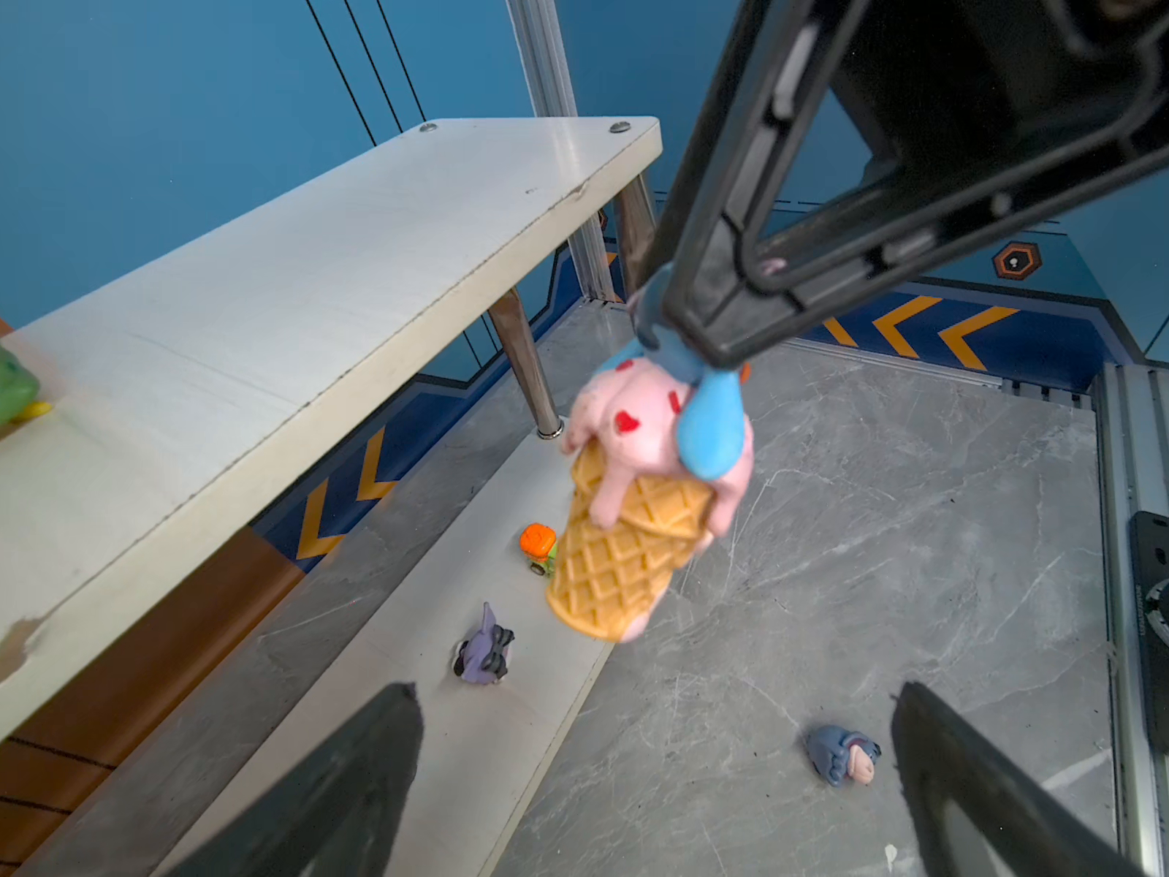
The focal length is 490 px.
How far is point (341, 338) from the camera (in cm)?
17.0
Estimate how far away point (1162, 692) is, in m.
0.36
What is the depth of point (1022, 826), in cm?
6.5
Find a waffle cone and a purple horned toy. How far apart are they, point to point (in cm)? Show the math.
Waffle cone: at (617, 564), depth ≈ 9.3 cm
Purple horned toy: at (480, 655), depth ≈ 34.6 cm
Gap across the image ≈ 17.2 cm
Depth gap = 34.6 - 9.3 = 25.3 cm
Total distance = √(gap across the image² + depth gap²) = √(17.2² + 25.3²) = 30.6 cm
